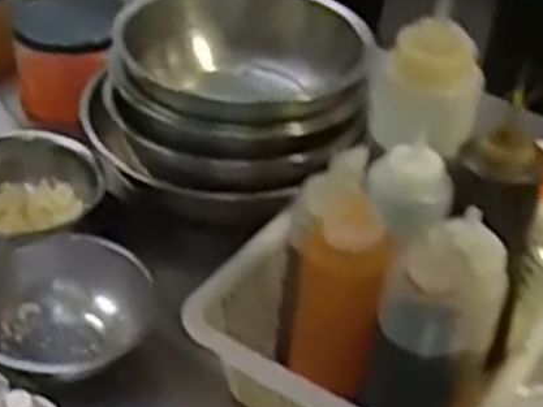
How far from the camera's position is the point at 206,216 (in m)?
0.905

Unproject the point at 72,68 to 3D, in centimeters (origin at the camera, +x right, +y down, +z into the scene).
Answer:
(-22.5, -15.3, 109.8)

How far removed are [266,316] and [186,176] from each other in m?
0.155

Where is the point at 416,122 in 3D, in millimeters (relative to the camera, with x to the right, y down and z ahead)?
(108, -60, 728)

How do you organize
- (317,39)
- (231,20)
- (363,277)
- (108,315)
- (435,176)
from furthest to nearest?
(231,20), (317,39), (108,315), (435,176), (363,277)

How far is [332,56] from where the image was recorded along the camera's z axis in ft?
3.174

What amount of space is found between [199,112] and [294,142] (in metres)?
0.089

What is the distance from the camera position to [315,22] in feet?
3.070

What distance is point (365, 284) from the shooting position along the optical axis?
0.669 meters

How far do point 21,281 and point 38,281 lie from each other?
14mm

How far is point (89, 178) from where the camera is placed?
970 mm

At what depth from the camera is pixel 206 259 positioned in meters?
0.902

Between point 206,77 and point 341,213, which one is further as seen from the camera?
point 206,77

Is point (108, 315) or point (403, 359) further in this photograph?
point (108, 315)

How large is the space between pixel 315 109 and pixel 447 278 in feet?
0.907

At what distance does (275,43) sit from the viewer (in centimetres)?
104.2

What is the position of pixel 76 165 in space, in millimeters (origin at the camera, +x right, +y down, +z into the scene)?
(-197, -38, 976)

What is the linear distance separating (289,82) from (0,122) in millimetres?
323

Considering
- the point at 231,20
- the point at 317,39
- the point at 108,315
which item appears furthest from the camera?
the point at 231,20

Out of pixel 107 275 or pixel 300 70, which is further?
pixel 300 70

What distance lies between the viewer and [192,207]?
900 mm

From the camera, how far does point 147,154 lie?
0.866m

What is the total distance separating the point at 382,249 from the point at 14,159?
448 millimetres
